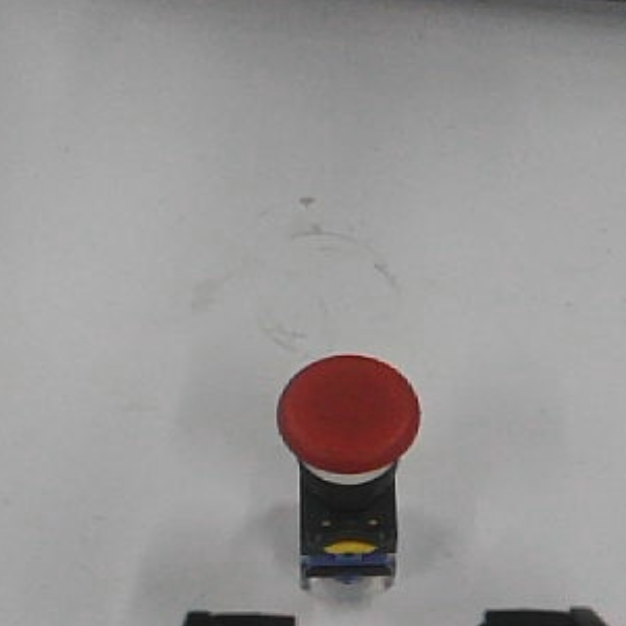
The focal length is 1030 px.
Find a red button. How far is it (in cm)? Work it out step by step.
Pixel: (346, 414)
Endpoints: (277, 414), (419, 414)
Apparent span = 419 - 277 = 142 px
Actual span: about 3.8 cm
Depth = focal length * actual span / apparent span = 1030 * 3.8 / 142 = 27.6 cm
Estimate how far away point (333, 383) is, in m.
0.28
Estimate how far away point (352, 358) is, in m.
0.28
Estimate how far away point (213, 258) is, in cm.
40.1
